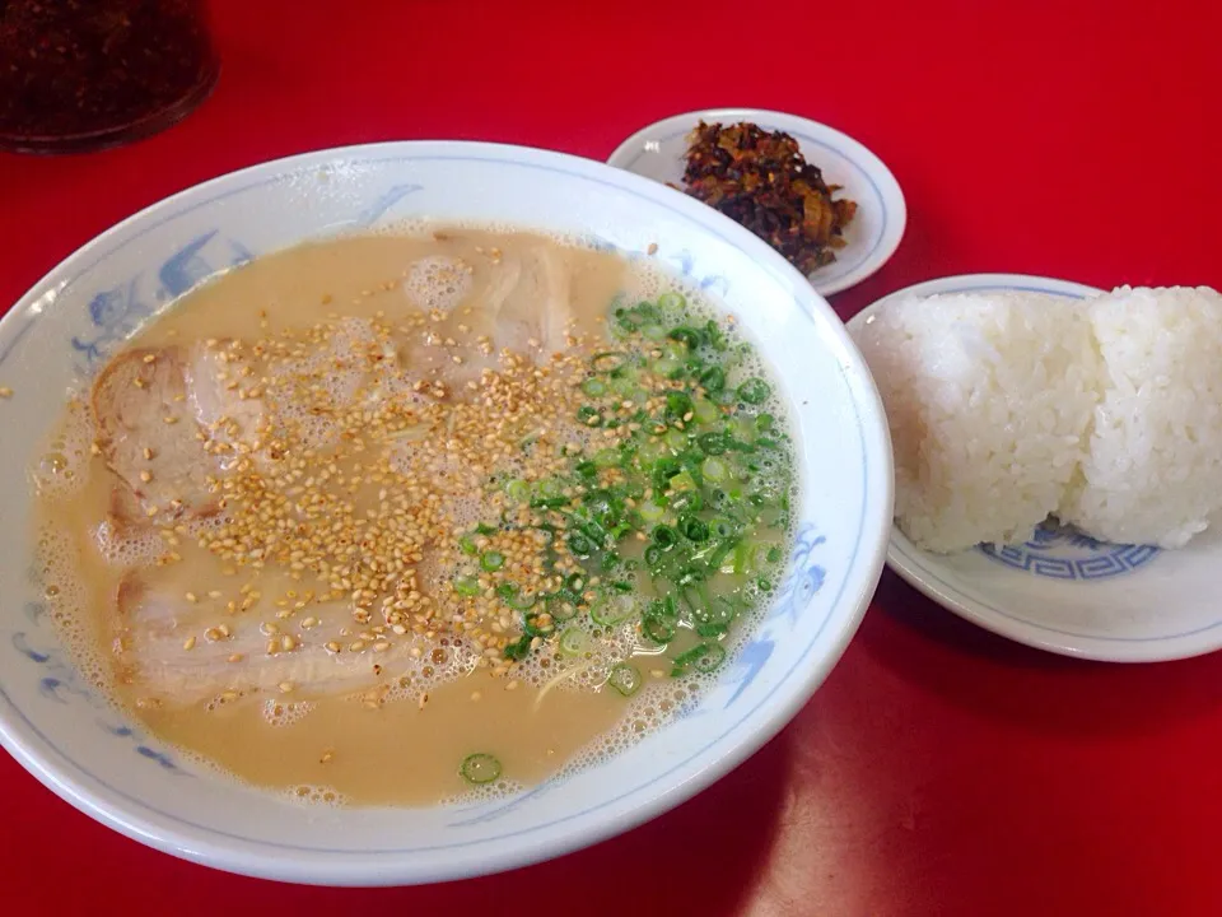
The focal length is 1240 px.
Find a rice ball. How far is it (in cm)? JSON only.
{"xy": [982, 410], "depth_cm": 29.4}
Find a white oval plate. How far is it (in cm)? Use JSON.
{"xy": [819, 152], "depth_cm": 41.8}
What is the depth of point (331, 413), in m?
0.293
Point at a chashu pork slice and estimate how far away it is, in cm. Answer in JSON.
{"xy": [238, 645], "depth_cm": 25.4}
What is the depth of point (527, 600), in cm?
26.0
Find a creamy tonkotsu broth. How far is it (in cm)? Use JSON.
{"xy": [415, 513], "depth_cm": 27.2}
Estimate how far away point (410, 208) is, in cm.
33.2
